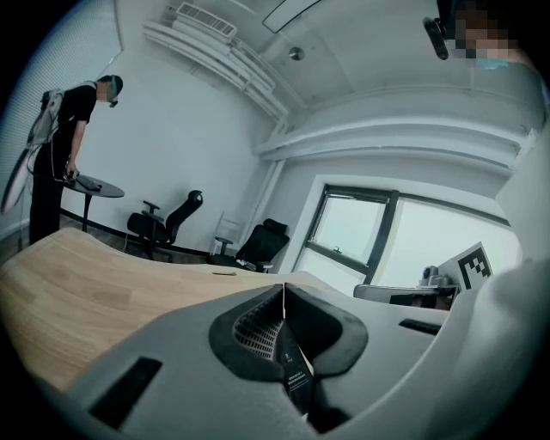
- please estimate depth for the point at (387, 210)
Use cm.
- 110.1 cm
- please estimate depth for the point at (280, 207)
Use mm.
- 1897 mm
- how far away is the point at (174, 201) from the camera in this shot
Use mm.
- 1480 mm
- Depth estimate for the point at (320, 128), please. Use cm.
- 105.2 cm
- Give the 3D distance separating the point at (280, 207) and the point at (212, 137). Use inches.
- 57.3 in
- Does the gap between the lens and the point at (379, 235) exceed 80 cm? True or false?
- true
